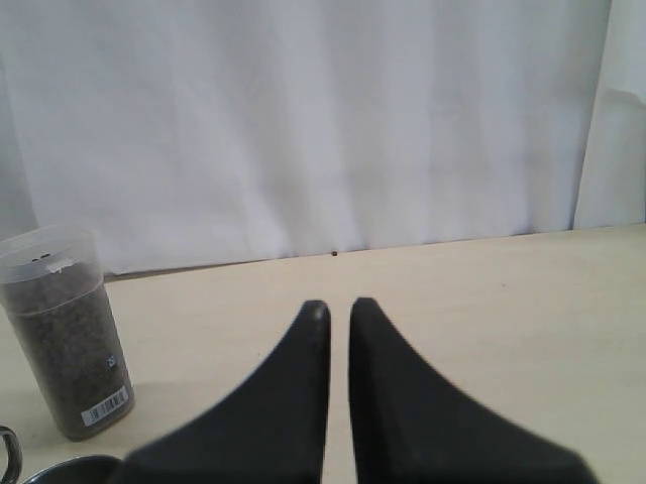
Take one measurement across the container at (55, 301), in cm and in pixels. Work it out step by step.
True size ≈ 18.1 cm
Edges: (36, 230), (89, 436)
Size in pixels = √((89 - 36)² + (436 - 230)²) = 213 px
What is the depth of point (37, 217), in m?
0.686
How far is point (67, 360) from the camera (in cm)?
40.0
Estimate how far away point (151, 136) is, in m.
0.654
